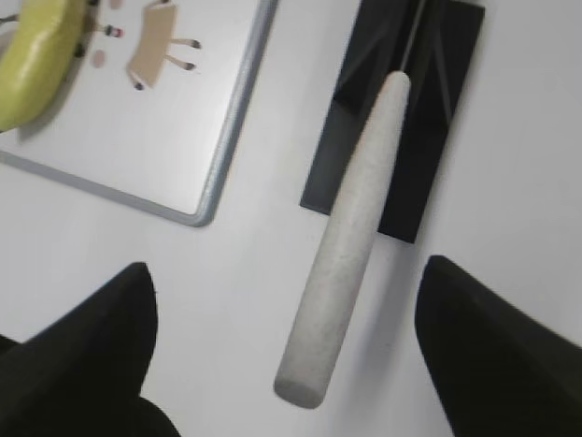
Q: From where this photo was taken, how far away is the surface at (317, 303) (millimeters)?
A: Roughly 163 mm.
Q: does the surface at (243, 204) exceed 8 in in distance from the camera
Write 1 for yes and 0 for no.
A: 1
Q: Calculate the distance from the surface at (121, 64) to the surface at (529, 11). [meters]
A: Roughly 0.273 m.
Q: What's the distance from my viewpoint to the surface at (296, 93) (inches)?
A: Roughly 12.2 in.
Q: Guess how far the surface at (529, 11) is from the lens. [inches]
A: Roughly 11.4 in.
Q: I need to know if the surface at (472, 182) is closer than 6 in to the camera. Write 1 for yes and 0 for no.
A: 0
